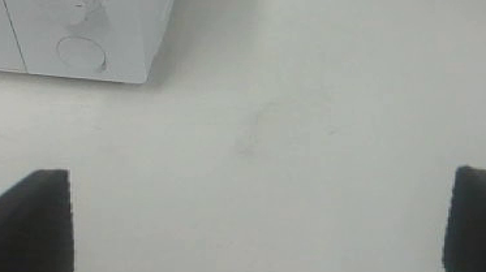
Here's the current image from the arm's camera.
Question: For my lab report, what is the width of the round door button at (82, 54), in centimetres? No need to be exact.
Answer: 3 centimetres

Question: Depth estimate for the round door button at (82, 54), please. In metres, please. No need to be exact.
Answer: 0.47 metres

